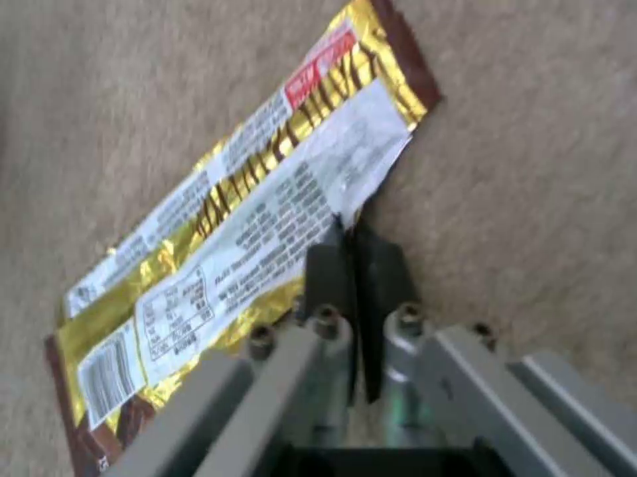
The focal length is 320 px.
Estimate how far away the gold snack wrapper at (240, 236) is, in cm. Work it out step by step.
Actual span ≈ 21.6 cm
Opposite edges: (63, 420), (418, 52)
Span in the image = √((418 − 63)² + (420 − 52)²) = 511 px
Distance = focal length × actual span ÷ span in the image = 320 × 21.6 ÷ 511 = 13.5 cm
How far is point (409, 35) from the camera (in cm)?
12.3
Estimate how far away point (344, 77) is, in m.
0.131
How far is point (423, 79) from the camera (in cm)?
12.0
